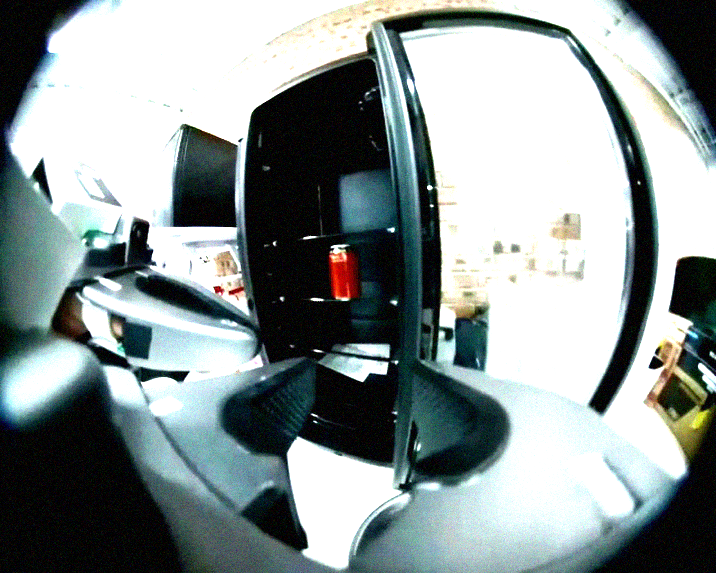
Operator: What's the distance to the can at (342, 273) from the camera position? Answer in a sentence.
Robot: The depth is 34 cm.
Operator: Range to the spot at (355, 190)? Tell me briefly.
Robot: Maybe 54 cm.
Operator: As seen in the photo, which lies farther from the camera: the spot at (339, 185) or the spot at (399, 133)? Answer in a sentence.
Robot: I'd go with the spot at (339, 185).
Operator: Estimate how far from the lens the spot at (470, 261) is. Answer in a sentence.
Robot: I'd estimate 54 cm.
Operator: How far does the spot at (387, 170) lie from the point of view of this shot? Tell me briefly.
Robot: About 49 cm.
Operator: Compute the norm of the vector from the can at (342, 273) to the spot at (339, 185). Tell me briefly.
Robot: Somewhere around 39 cm.
